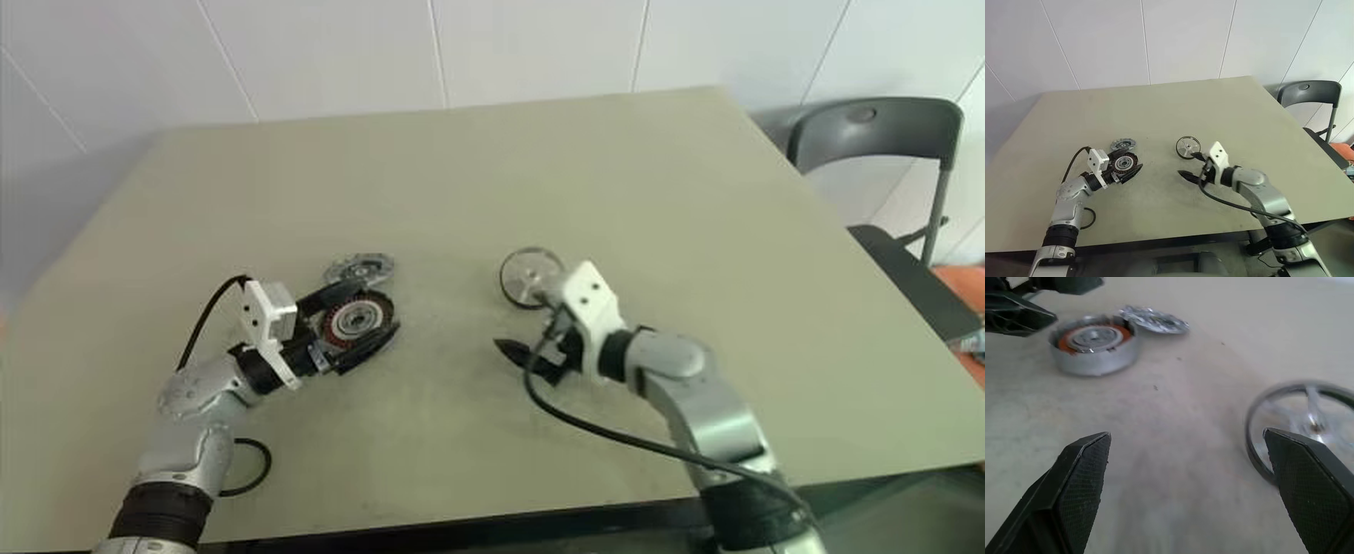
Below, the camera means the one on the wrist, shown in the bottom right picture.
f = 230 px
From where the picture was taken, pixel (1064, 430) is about 6.9 in away.
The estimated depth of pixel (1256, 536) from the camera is 4.5 in.
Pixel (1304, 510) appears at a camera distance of 2.8 in.
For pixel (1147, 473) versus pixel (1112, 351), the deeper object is pixel (1112, 351).
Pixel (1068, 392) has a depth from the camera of 8.2 in.
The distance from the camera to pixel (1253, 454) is 6.0 in.
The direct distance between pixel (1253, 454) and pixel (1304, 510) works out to 3.2 in.
